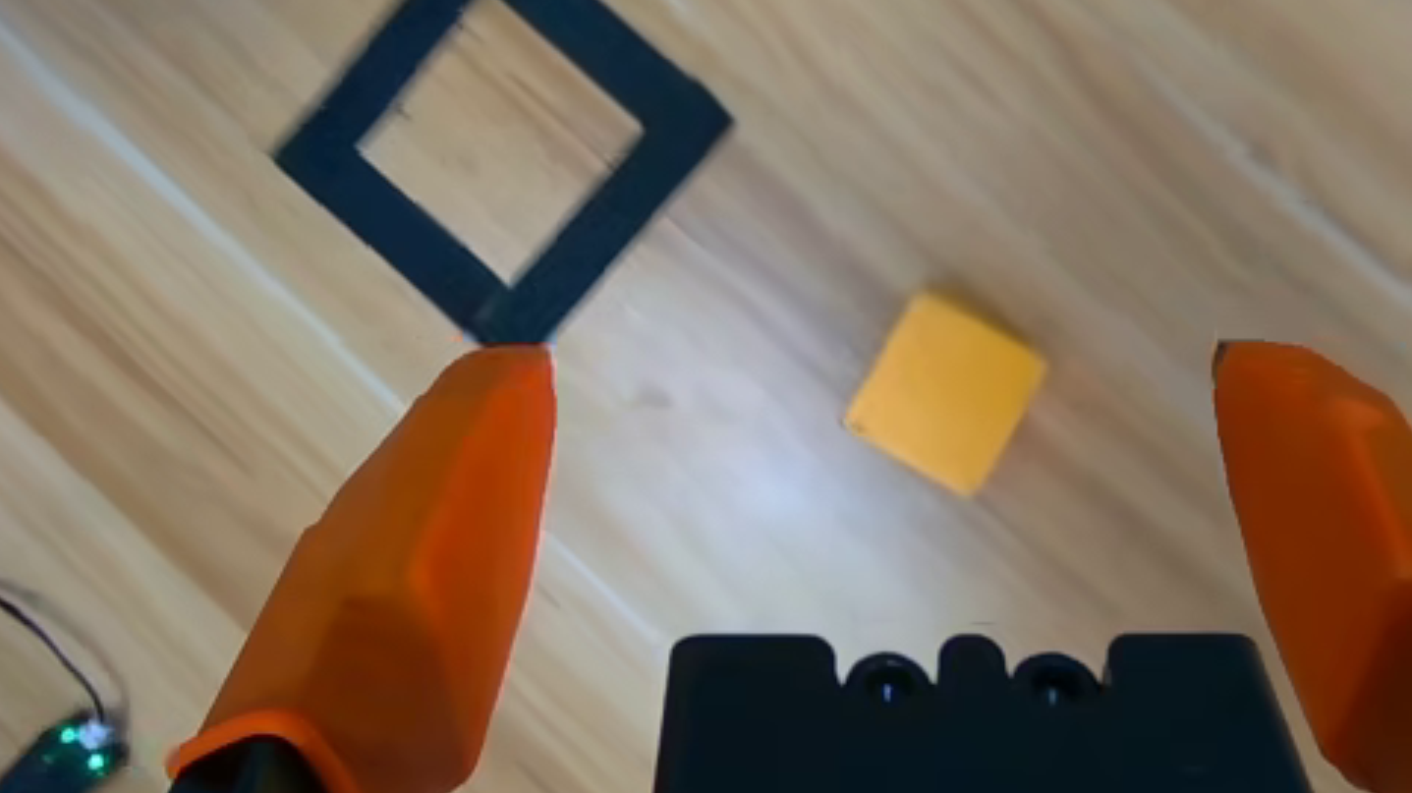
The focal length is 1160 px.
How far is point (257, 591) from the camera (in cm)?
35.9
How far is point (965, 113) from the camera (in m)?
0.326
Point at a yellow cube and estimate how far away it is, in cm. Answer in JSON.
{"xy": [941, 399], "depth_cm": 31.0}
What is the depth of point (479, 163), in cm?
34.3
